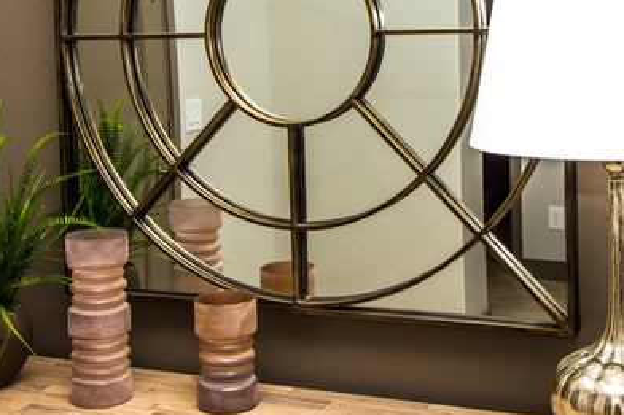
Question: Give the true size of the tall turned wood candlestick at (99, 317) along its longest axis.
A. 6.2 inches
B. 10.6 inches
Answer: B

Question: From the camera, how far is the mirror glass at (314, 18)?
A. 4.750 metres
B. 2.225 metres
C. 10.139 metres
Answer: B

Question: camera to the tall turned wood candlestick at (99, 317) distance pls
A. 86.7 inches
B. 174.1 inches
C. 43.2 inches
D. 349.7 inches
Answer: A

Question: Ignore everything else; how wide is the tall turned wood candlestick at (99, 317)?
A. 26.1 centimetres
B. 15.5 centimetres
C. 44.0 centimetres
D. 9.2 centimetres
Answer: D

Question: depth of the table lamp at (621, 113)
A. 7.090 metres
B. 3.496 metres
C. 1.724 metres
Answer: C

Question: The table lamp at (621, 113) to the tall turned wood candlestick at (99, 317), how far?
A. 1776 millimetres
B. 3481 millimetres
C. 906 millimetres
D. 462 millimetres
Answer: C

